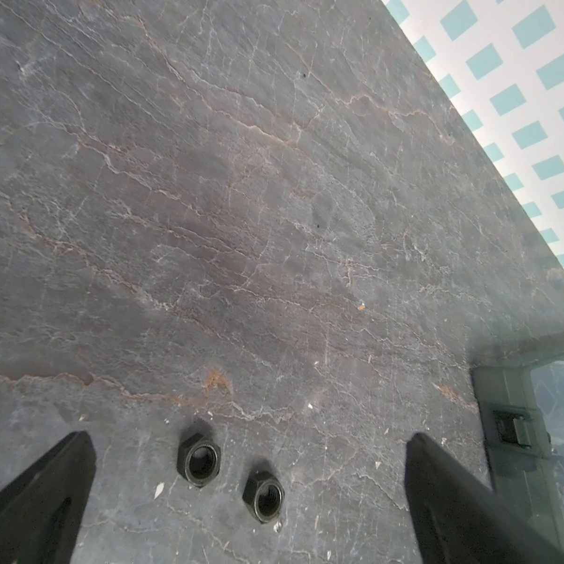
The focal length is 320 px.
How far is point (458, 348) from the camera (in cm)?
32.0
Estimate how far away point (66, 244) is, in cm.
16.5
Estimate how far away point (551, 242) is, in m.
0.52
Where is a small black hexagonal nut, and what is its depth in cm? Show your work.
Position in the image: (199, 451)
Edges: (181, 444), (216, 475)
Size in the image = sqrt((216 - 181)**2 + (475 - 444)**2) = 47 px
True size ~ 2.5 cm
Distance = focal length * true size / size in the image = 320 * 2.5 / 47 = 17.0 cm
